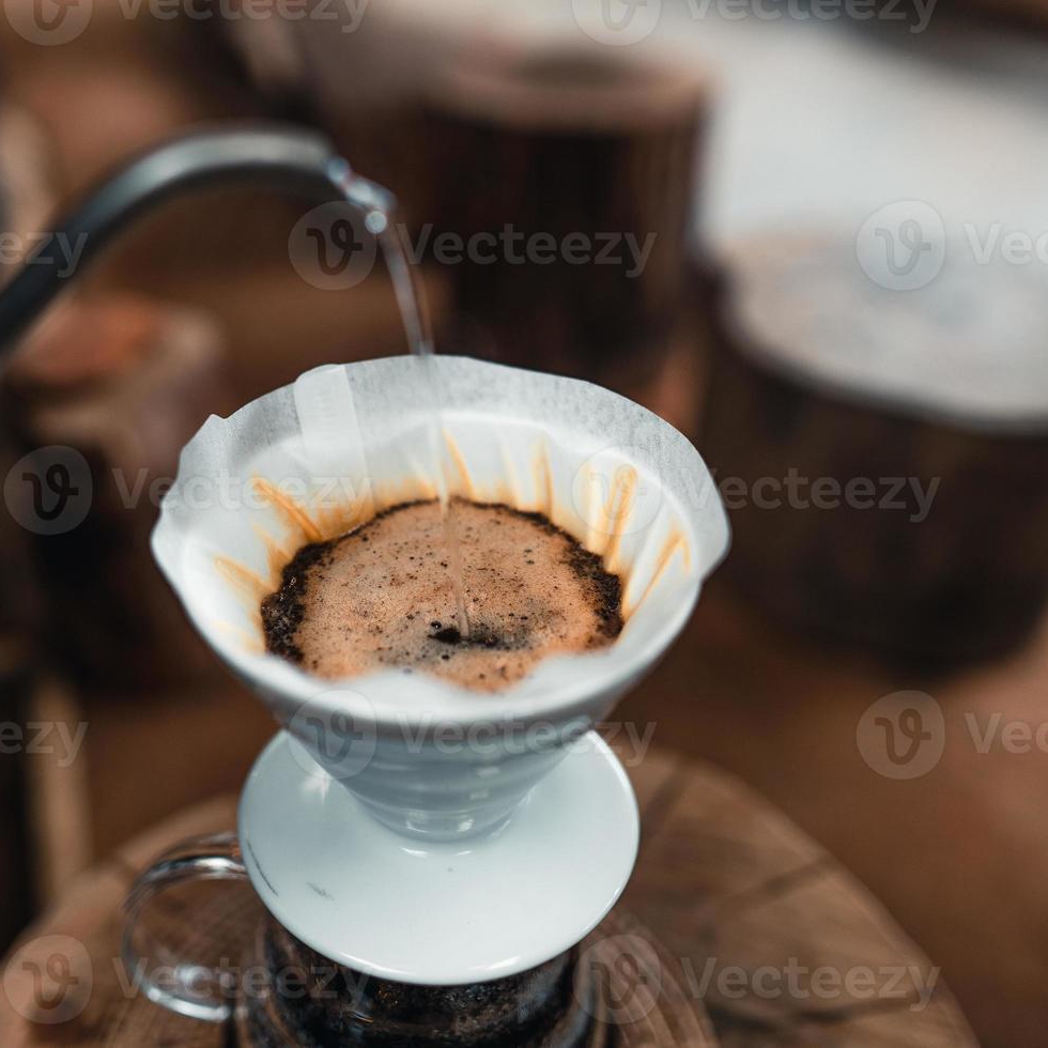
[INFO] the paper coffee filter camera range (meters): 0.311
[INFO] depth of point (419, 435) (meters): 0.311
[INFO] farther object (point (486, 721) | point (478, 375)): point (478, 375)
[INFO] depth reading for point (683, 535) (meters): 0.281
